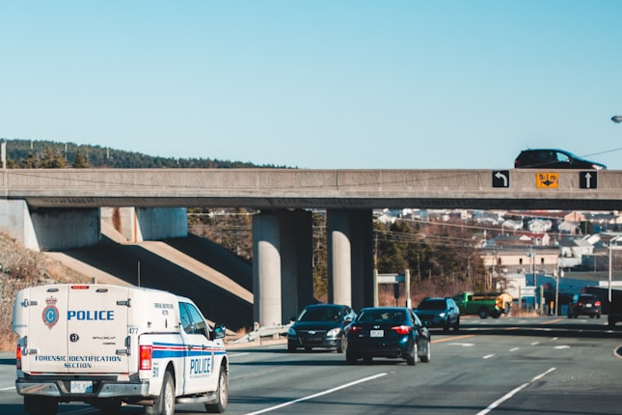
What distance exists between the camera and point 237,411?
22035 mm

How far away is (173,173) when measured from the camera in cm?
6370

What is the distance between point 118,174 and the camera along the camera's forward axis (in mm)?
64385

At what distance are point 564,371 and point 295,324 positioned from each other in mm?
12414

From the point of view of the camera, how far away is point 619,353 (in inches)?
1698

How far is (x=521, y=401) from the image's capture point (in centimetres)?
2404

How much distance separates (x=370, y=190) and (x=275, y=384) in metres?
33.8

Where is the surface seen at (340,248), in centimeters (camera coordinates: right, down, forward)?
(165, 226, 6626)

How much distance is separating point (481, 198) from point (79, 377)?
1755 inches

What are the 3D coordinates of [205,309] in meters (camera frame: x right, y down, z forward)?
(-6.22, 6.03, 71.36)

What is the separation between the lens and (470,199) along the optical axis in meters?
61.2

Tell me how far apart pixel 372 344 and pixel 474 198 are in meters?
27.1

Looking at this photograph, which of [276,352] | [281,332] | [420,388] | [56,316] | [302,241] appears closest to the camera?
[56,316]

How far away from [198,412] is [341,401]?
3317mm

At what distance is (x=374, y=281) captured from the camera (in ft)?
250

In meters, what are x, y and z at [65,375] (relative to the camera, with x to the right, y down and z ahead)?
(-3.74, 2.56, 18.35)

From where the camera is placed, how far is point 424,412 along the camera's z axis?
21.9m

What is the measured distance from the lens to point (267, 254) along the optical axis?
6619cm

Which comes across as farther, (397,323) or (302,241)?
(302,241)

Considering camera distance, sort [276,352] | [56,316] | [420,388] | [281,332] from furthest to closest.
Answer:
[281,332], [276,352], [420,388], [56,316]

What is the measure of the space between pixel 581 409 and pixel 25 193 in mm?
47415

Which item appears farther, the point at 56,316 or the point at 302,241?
the point at 302,241

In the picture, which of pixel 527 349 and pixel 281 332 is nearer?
pixel 527 349
